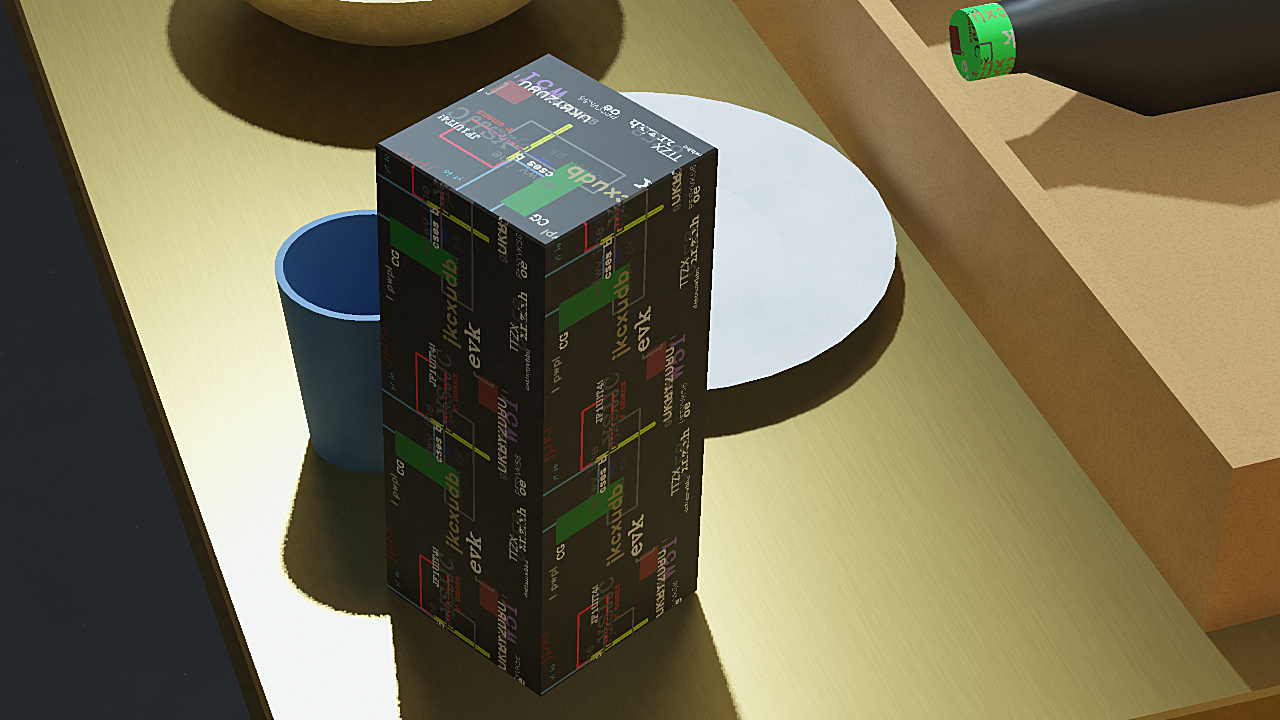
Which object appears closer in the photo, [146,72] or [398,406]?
[398,406]

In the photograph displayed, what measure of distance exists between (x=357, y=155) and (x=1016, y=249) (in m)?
0.293

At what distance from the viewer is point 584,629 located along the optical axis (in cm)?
113.9

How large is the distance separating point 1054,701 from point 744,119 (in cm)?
34.5

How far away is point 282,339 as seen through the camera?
129.1 centimetres

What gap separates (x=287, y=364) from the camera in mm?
1279

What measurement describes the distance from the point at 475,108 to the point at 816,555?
225mm

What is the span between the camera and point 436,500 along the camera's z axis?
113.0 centimetres

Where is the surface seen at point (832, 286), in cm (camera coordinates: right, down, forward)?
(7.5, -2.9, 130.8)

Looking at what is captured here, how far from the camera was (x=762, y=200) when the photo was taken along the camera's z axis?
1362 millimetres

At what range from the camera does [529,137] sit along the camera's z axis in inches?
42.01

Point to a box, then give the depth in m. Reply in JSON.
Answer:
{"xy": [544, 366], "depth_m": 1.050}

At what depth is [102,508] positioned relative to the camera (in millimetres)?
2534

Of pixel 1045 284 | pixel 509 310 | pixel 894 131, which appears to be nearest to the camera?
pixel 509 310

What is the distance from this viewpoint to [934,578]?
1.192 metres

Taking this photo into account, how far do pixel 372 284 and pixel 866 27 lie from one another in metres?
0.245

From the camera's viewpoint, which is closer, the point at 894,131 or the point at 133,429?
the point at 894,131

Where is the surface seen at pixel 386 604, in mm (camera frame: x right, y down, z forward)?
(-89, 86, 1174)
